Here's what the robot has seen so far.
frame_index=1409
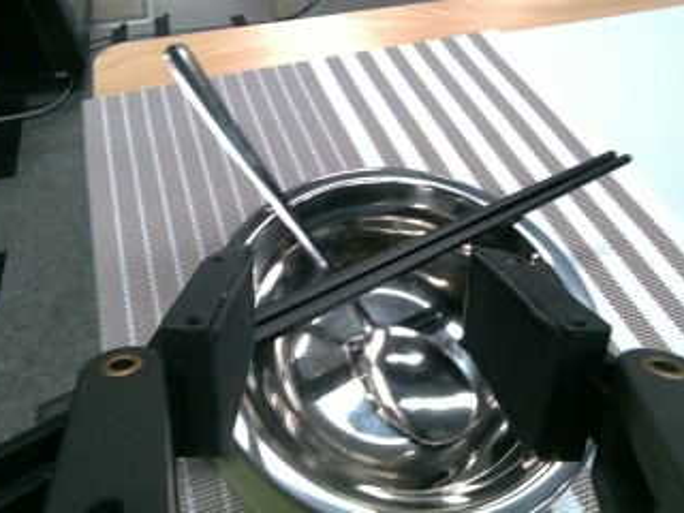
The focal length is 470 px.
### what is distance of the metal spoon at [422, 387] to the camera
18.4 cm or so.

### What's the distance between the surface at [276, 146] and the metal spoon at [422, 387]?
Best guess: 16.6 cm.

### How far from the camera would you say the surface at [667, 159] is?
Its depth is about 29.0 cm.

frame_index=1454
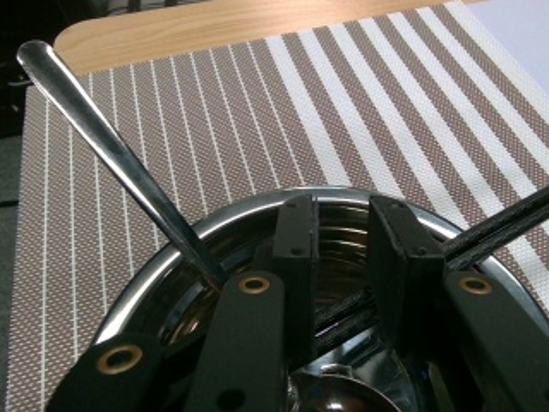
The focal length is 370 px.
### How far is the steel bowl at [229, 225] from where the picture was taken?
It's 11.0 cm away.

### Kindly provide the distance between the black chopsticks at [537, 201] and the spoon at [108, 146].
It comes to 12.5 cm.

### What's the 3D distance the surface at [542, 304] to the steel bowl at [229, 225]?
Just about 14.3 cm.

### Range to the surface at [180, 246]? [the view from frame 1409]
23.3 cm or so.

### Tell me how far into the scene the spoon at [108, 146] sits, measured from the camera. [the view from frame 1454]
11.6 cm.

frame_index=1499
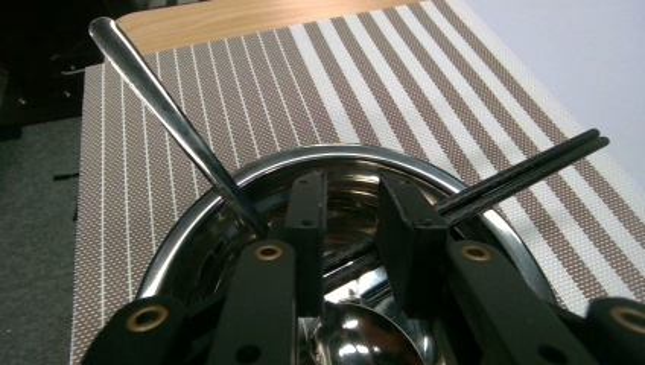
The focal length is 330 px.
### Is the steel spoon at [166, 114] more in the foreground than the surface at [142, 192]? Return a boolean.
true

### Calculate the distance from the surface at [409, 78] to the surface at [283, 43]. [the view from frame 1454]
Looks like 8.7 cm.

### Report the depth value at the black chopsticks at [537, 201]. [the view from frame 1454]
That's 9.6 cm.

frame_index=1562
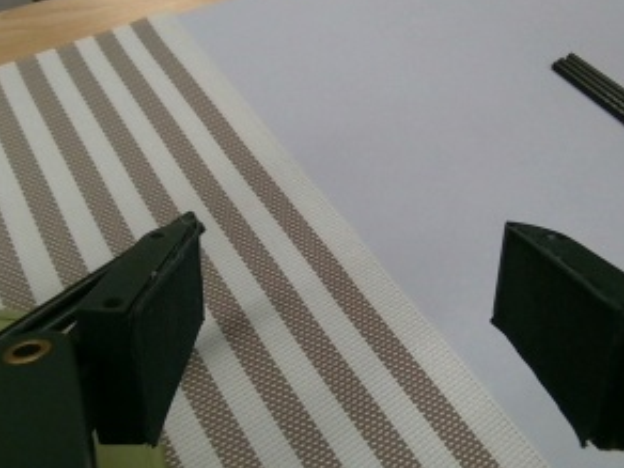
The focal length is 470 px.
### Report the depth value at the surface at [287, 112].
Close to 24.6 cm.

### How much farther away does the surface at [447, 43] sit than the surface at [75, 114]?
Roughly 4.0 cm farther from the camera.

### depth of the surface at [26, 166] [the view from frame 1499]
Close to 100.3 cm.

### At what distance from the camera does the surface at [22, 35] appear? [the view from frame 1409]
Roughly 116.7 cm.

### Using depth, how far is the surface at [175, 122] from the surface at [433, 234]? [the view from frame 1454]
About 16.7 cm apart.

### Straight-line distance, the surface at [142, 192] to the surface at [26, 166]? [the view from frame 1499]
Looks like 114.7 cm.

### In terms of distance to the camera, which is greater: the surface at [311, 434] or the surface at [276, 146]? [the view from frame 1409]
It's the surface at [276, 146].

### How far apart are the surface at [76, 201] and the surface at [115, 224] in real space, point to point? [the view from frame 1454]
It comes to 2.7 cm.

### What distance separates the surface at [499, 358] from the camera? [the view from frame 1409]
Estimated at 9.2 cm.

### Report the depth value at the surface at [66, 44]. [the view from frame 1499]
123.2 cm from the camera.

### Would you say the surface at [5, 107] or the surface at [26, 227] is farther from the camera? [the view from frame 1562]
It's the surface at [5, 107].

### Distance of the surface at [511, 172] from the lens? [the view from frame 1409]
I'd say 27.6 cm.

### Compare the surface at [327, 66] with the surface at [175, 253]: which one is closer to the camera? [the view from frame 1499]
The surface at [175, 253] sits closer.

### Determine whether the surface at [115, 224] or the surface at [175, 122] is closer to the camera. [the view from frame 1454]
The surface at [115, 224], it seems.

